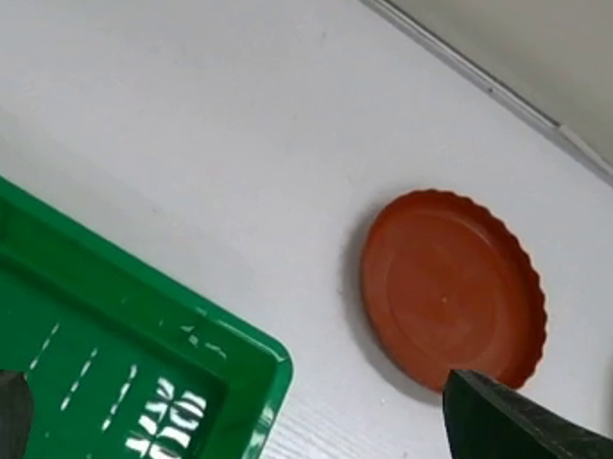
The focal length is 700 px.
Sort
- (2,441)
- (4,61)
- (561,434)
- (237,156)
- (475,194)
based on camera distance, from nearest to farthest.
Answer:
(561,434) < (2,441) < (4,61) < (237,156) < (475,194)

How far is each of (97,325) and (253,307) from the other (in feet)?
0.360

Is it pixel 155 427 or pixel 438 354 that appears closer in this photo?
pixel 155 427

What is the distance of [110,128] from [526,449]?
43.2 cm

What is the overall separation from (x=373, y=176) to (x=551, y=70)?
23.6 centimetres

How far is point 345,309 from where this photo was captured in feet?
1.684

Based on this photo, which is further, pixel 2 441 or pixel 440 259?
pixel 440 259

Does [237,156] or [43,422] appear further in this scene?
[237,156]

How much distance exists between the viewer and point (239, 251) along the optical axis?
19.44 inches

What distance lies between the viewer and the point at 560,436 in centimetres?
10.3

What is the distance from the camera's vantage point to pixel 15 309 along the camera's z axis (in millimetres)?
404

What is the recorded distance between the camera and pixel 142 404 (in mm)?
412

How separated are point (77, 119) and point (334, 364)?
0.245 meters

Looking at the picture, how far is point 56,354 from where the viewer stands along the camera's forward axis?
0.403 meters

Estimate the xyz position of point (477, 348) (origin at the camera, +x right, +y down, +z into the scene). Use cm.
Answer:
(13.4, 9.4, 55.2)

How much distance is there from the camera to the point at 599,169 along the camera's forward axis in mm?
724

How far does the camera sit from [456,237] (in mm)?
588

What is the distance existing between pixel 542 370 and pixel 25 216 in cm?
41.8

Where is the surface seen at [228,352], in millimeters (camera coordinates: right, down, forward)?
(-46, 73, 410)

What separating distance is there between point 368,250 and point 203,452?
0.202 meters

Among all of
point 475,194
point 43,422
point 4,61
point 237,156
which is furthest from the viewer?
point 475,194

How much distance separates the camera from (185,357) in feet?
1.405

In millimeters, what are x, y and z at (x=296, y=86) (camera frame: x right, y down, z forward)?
(-9, -113, 582)
